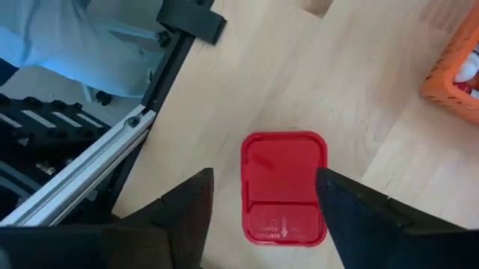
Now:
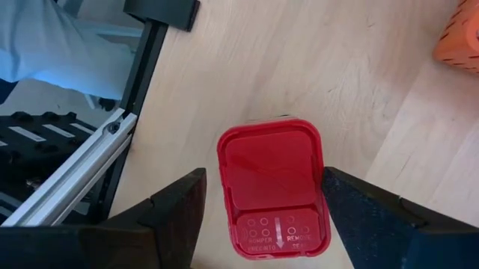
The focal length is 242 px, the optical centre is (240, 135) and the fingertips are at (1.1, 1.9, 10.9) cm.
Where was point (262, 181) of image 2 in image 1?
[276, 179]
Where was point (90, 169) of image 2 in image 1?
[108, 159]
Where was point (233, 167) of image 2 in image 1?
[253, 164]
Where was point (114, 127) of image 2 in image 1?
[134, 121]
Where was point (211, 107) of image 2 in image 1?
[225, 113]
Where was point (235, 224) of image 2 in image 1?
[248, 212]
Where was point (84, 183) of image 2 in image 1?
[100, 173]
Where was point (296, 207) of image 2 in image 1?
[301, 203]
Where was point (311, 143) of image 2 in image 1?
[319, 152]
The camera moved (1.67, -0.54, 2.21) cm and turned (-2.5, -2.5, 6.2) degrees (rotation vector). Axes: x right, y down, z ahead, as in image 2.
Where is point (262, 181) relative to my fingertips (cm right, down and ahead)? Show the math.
Same point in image 1: (276, 179)
Lens distortion: small
Corrected for the turn = (276, 179) rotated by (2.5, 2.5, -6.2) degrees = (291, 164)
Disparity in x = 291 − 262 = 29 px
Pixels from centre = 291 − 240 = 51 px
Depth = (focal length × move right − pixels from centre × move ahead) / disparity = (242 × 1.67 − 51 × 2.21) / 29 = (404.14 − 112.71) / 29 = 291.43 / 29 = 10.0 cm
Right of the camera = (x − centre x) × depth / focal length = (262 − 240) × 10.0 / 242 = 0.9 cm
Down from the camera = (y − centre y) × depth / focal length = (181 − 135) × 10.0 / 242 = 1.9 cm
Offset = (right, down, depth) − fingertips = (0.9, 1.9, 10.0) − (1.1, 1.9, 10.9) = (-0.2, 0.0, -0.9) cm
If I closed now, would that point be between the fingertips? yes
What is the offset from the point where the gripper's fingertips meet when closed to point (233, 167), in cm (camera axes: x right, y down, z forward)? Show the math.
Same point in image 1: (253, 164)
Lens distortion: small
Corrected for the turn = (253, 164) rotated by (2.5, 2.5, -6.2) degrees = (266, 151)
Disparity in x = 266 − 233 = 33 px
Pixels from centre = 266 − 240 = 26 px
Depth = (focal length × move right − pixels from centre × move ahead) / disparity = (242 × 1.67 − 26 × 2.21) / 33 = (404.14 − 57.46) / 33 = 346.68 / 33 = 10.5 cm
Right of the camera = (x − centre x) × depth / focal length = (233 − 240) × 10.5 / 242 = -0.3 cm
Down from the camera = (y − centre y) × depth / focal length = (167 − 135) × 10.5 / 242 = 1.4 cm
Offset = (right, down, depth) − fingertips = (-0.3, 1.4, 10.5) − (1.1, 1.9, 10.9) = (-1.4, -0.5, -0.4) cm
If I closed now, would that point be between the fingertips? yes
